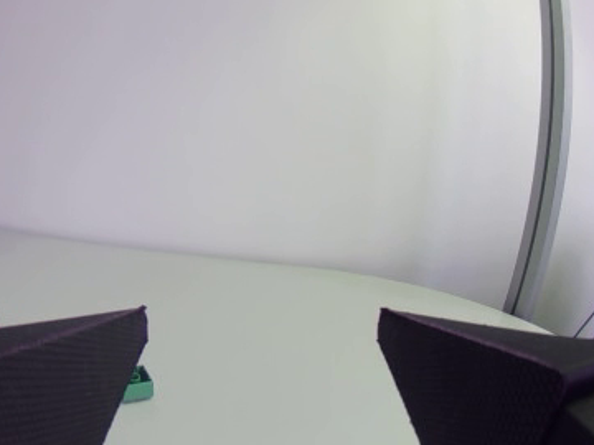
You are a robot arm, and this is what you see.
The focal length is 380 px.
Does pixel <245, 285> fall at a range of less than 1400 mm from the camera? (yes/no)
Yes
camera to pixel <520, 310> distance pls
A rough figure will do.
631 mm
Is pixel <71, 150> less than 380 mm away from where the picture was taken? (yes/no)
No
